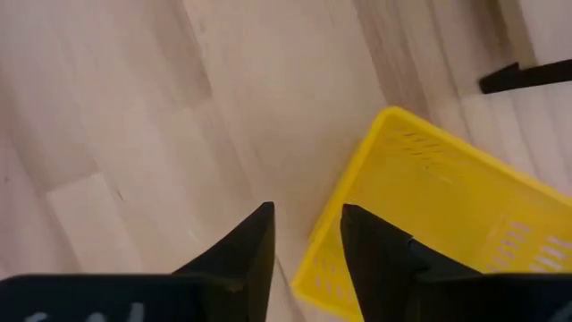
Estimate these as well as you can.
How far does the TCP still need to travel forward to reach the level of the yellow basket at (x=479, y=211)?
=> Around 9.2 centimetres forward.
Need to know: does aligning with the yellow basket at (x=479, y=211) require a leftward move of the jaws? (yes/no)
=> No.
